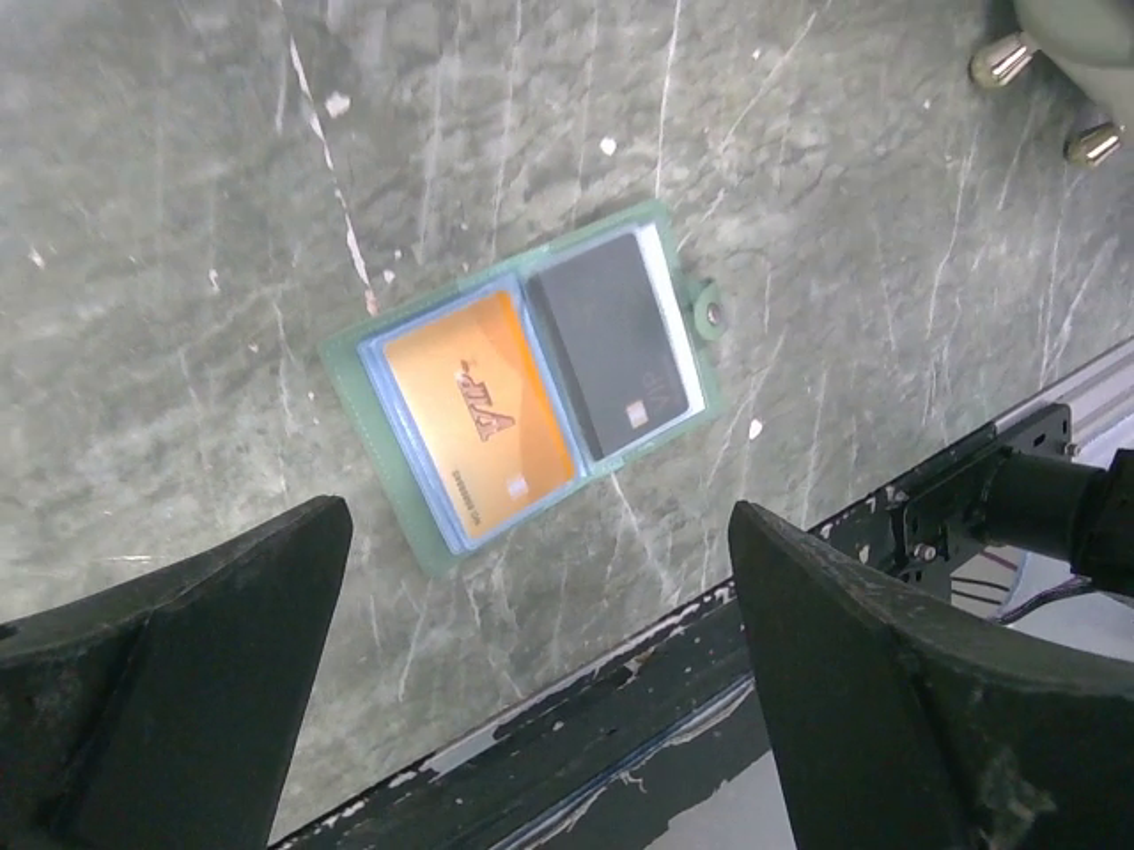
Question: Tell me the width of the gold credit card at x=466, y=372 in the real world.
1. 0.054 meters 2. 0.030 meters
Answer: 1

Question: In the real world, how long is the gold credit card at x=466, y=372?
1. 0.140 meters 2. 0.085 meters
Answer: 2

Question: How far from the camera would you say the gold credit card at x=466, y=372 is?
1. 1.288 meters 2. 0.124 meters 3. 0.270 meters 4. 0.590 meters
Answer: 3

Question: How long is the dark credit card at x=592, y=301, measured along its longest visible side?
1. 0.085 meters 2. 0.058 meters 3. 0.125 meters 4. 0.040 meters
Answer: 1

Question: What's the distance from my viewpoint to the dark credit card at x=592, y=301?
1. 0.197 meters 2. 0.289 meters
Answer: 2

